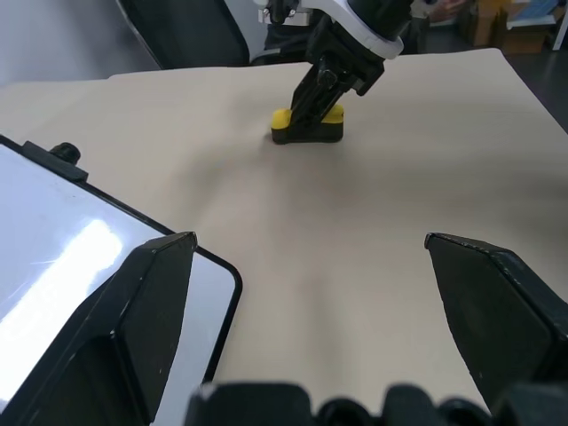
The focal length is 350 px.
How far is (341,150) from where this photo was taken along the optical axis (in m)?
0.33

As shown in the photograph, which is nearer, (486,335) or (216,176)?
(486,335)

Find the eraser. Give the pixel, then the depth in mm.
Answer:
(332,132), 338 mm

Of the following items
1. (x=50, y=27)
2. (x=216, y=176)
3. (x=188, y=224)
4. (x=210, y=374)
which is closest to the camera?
(x=210, y=374)

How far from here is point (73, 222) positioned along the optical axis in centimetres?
17.6

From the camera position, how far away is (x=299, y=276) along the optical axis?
0.22 m

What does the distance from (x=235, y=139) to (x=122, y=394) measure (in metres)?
0.33

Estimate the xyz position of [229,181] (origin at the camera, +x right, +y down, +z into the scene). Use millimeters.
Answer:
(-48, -29, 312)

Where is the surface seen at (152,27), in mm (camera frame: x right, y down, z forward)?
(-329, -468, 870)

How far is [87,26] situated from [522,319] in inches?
41.48

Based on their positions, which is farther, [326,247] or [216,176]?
[216,176]

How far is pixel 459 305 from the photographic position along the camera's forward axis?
0.09 m

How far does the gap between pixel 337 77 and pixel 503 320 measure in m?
0.23

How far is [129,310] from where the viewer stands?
61 millimetres

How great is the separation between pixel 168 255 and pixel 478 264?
69 millimetres

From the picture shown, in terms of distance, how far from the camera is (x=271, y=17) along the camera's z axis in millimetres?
258

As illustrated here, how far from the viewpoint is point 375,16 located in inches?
8.99

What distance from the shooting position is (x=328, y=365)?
177mm
